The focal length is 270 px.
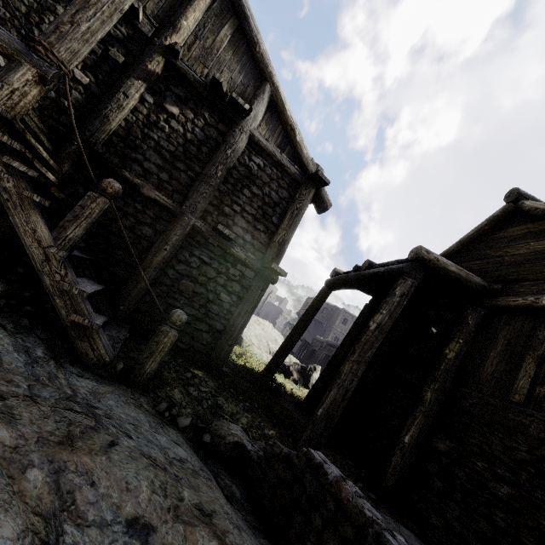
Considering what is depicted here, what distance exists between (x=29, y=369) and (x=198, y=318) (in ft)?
12.3

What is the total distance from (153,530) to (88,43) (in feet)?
18.8

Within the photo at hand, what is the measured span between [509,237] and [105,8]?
9.77 m

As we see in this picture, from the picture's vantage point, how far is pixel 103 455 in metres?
2.37

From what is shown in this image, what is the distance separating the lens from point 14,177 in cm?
345

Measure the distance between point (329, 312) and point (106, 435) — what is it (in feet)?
122

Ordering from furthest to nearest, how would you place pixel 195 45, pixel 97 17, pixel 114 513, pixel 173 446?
1. pixel 195 45
2. pixel 97 17
3. pixel 173 446
4. pixel 114 513

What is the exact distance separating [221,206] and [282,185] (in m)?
1.92

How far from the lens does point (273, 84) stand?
7.32 meters

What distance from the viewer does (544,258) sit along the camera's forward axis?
622 cm

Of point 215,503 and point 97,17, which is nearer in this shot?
point 215,503

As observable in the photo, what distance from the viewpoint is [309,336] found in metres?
38.9

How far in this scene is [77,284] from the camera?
387 cm

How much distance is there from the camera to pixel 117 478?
2234 mm

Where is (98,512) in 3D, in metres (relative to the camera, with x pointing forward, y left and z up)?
(2.00, 1.28, -1.76)

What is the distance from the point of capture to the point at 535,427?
4.45 meters

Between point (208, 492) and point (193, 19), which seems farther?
point (193, 19)

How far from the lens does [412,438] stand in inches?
229

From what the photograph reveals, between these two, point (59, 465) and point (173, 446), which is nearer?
point (59, 465)

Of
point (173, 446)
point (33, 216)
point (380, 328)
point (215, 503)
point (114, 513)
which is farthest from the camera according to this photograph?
point (380, 328)

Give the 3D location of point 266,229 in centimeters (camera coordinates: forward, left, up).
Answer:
(743, 15, 117)

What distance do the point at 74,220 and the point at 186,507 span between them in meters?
3.65

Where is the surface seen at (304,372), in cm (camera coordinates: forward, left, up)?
(1460, -171, -536)
